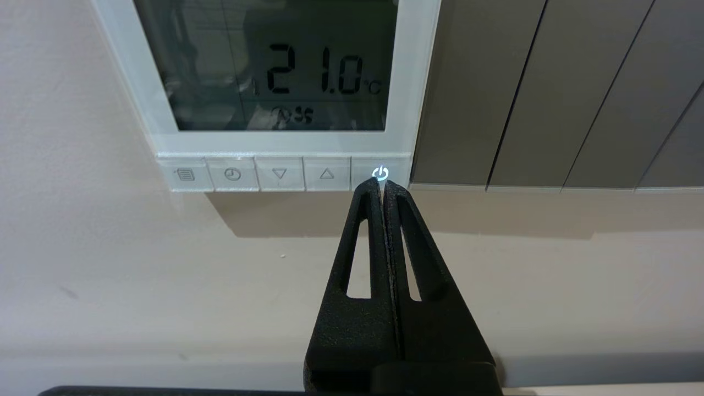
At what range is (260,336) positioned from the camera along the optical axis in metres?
0.238

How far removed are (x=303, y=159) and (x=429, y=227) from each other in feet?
0.258

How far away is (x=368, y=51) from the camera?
9.7 centimetres

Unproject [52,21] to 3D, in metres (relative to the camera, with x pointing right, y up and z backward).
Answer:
(-0.089, 0.054, -0.105)

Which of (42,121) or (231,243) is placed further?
(231,243)

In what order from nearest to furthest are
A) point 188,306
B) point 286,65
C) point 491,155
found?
1. point 286,65
2. point 491,155
3. point 188,306

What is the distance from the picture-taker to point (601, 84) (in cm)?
10.7

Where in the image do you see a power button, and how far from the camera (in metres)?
[380, 174], 0.125 metres

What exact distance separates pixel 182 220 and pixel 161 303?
0.250 ft

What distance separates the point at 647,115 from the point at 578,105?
2.4cm

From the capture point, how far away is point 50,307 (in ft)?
0.676

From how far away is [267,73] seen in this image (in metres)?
0.101

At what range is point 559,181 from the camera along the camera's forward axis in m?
0.131

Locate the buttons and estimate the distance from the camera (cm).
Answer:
(281, 174), 12.4 cm

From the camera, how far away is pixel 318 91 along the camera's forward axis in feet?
0.345

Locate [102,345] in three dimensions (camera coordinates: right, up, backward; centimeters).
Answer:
(-16.9, -9.6, -23.8)

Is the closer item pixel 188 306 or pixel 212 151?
pixel 212 151

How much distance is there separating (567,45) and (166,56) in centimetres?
11.1

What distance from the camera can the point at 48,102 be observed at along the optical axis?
12.2 centimetres
